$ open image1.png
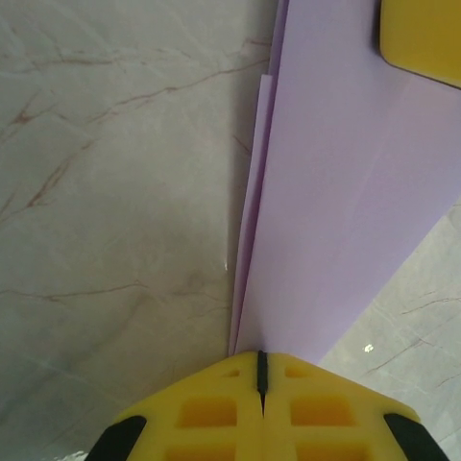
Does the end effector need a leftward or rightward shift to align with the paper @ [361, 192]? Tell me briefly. Right, as far as I can tell.
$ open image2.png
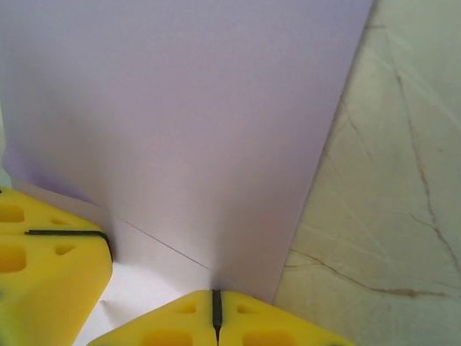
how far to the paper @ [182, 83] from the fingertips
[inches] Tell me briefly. About 2 inches.
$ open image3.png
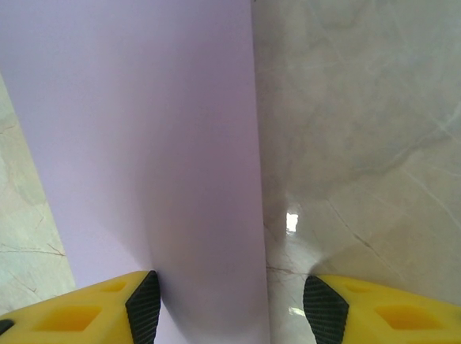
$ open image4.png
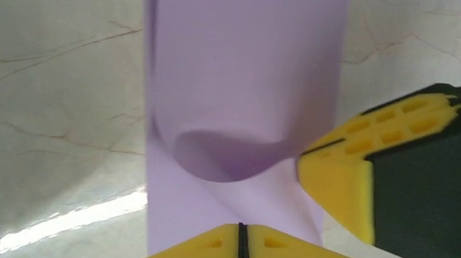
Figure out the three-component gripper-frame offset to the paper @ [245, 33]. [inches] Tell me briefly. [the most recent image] Looks like 0 inches right, 2 inches up and 3 inches forward.
